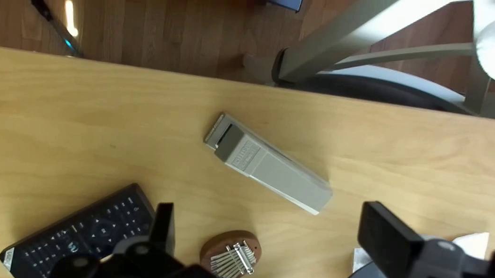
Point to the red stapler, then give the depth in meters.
This image doesn't seem to have a red stapler in it.
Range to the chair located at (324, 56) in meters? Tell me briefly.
0.45 metres from the camera.
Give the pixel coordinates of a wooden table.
(40, 117)
